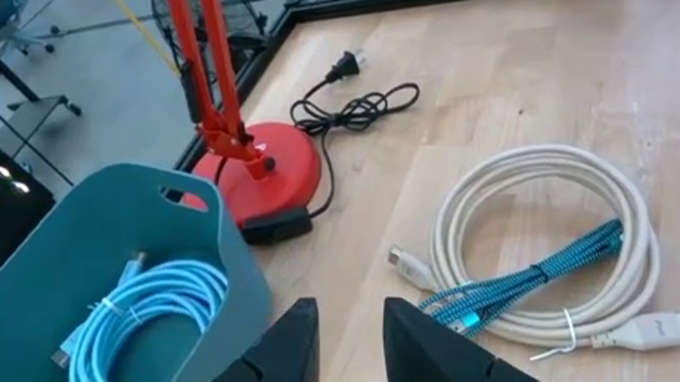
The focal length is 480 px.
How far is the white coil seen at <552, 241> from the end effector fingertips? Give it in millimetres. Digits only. 285
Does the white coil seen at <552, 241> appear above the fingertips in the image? yes
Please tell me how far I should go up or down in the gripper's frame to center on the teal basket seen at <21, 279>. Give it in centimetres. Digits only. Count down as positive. 11.7
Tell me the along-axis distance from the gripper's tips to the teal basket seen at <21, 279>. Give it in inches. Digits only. 10.3
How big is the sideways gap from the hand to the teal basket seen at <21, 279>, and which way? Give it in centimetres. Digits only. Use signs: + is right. -24.6
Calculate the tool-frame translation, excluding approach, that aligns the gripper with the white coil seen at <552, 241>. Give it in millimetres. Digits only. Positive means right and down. [167, 67]
